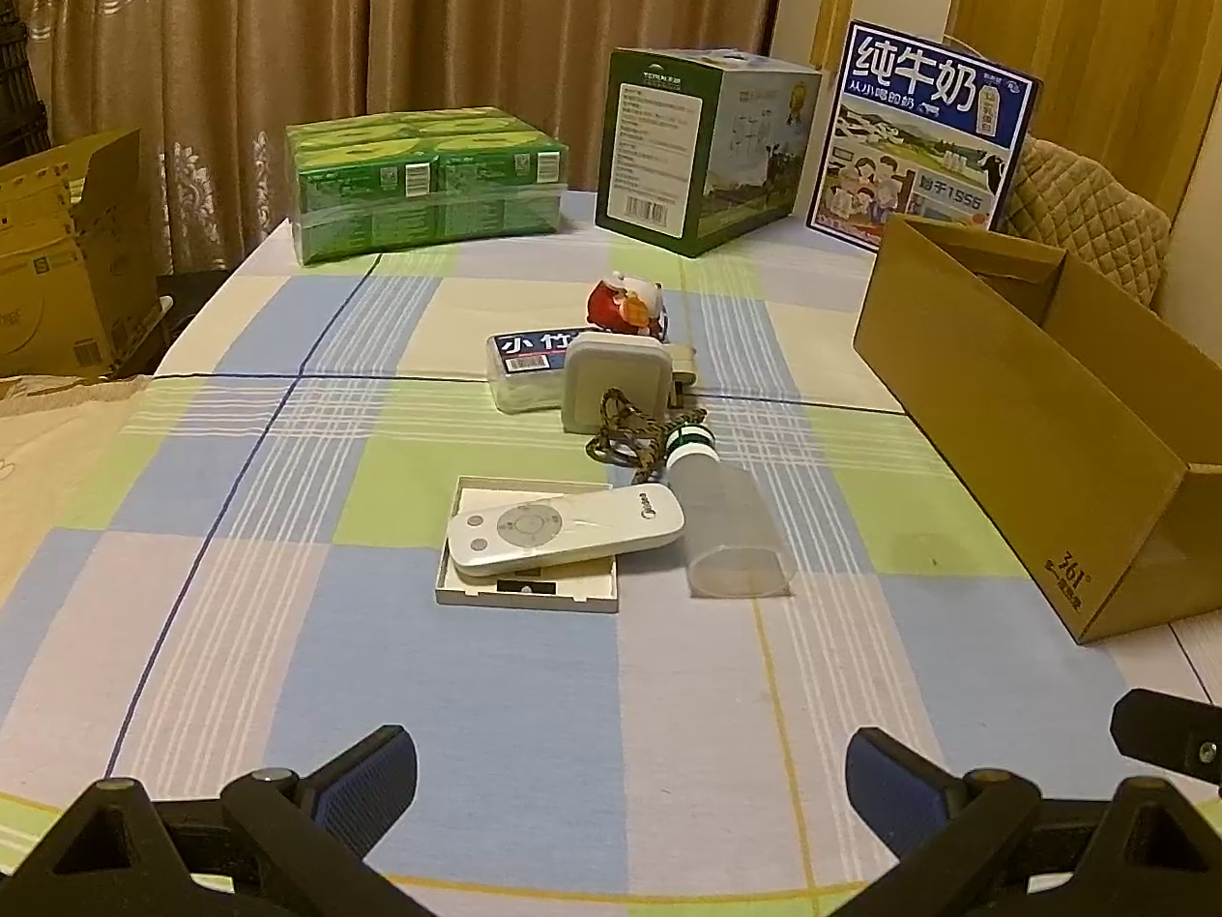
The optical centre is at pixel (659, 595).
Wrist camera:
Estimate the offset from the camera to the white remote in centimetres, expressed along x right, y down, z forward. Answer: (0.2, -2.1, 36.3)
